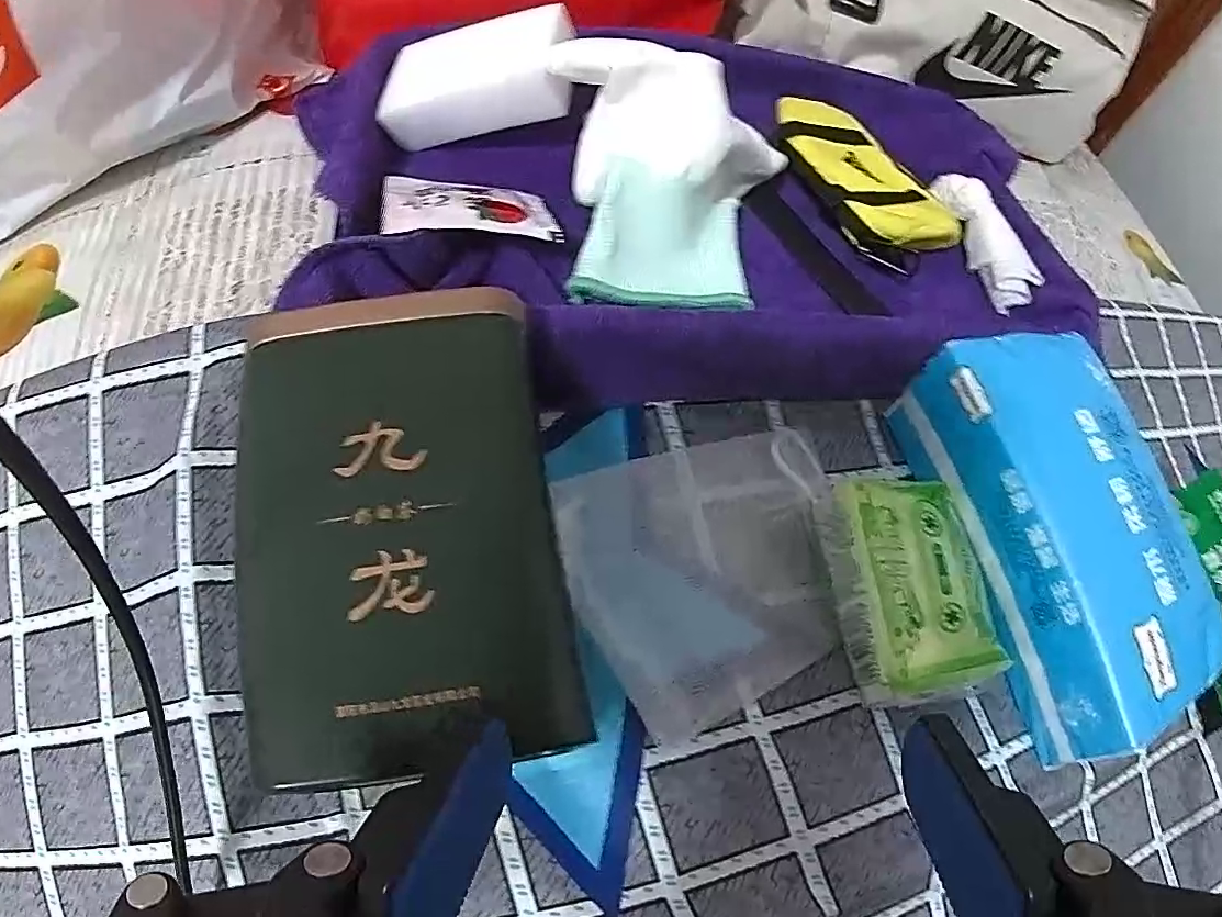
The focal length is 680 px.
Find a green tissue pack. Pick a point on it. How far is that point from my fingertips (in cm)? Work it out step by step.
Where the fingertips would meet: at (705, 724), depth ≈ 13.1 cm
Green tissue pack: at (910, 596), depth ≈ 20.5 cm
Forward = object depth - fingertip depth = 20.5 - 13.1 = 7.4 cm
Right of the fingertips ≈ 6.4 cm
Down from the fingertips ≈ -2.0 cm
Distance = √(forward² + right² + down²) = √(7.4² + 6.4² + (-2.0)²) = 10.0 cm
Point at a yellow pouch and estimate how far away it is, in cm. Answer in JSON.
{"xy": [879, 204], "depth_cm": 27.8}
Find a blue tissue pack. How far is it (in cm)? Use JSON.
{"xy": [1105, 606], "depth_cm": 19.4}
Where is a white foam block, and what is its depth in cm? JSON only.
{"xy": [471, 80], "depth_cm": 21.3}
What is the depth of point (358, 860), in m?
0.07
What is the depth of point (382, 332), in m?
0.15
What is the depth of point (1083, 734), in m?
0.20
